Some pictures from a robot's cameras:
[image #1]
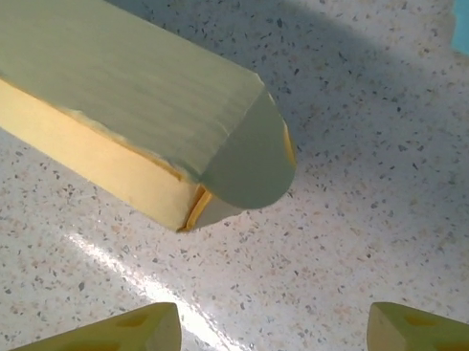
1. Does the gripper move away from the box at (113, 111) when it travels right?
yes
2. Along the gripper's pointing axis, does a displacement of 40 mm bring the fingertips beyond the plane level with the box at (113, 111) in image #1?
yes
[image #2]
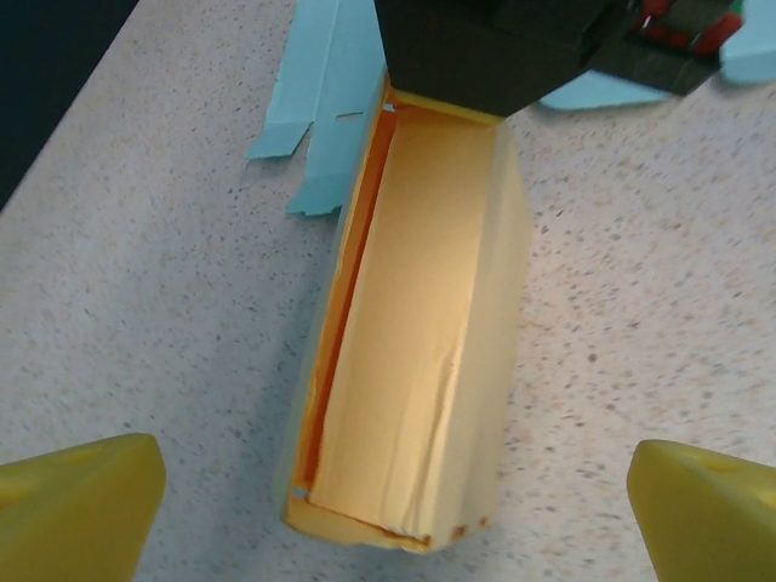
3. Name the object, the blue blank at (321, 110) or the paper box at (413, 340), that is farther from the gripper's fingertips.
the blue blank
